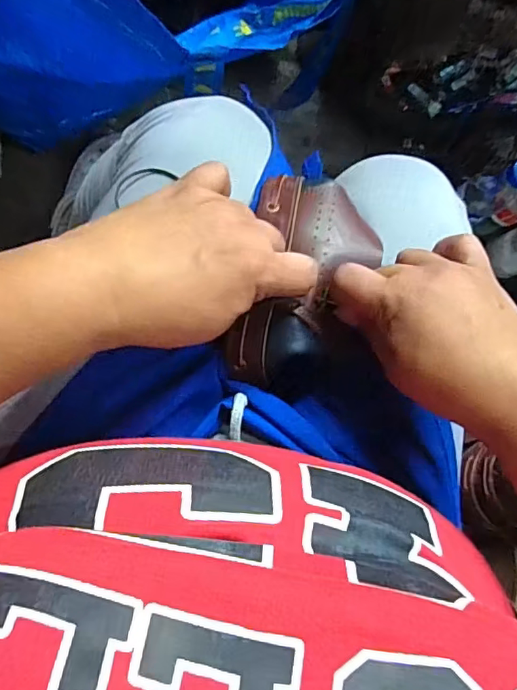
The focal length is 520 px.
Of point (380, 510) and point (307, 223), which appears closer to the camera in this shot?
point (380, 510)

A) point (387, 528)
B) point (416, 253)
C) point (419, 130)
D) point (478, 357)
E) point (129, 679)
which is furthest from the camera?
point (419, 130)

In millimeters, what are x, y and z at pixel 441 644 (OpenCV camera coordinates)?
(55, 90, 155)

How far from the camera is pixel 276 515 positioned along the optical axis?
0.216m

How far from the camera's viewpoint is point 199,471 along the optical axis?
23.0 centimetres

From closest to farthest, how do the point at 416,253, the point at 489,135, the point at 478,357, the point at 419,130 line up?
the point at 478,357 < the point at 416,253 < the point at 489,135 < the point at 419,130

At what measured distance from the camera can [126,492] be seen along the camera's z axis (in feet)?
0.719

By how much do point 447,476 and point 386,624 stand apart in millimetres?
212

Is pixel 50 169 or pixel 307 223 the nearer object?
pixel 307 223

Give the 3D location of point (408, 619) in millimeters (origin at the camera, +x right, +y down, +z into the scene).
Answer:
(47, 86, 161)

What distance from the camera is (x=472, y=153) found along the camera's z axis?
29.89 inches

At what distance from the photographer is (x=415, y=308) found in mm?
269

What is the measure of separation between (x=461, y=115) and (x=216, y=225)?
66.9cm

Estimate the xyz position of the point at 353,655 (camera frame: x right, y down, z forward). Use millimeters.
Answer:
(28, 90, 150)

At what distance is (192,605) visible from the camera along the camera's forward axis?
153mm

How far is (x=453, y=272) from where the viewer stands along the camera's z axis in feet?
0.916

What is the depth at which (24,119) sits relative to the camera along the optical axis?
25.69 inches

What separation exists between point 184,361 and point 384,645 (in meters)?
0.200

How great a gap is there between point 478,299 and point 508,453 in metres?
0.080

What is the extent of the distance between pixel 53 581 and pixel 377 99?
0.792 metres

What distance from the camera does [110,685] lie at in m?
0.133

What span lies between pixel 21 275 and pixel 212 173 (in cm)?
12.1

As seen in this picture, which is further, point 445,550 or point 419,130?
point 419,130
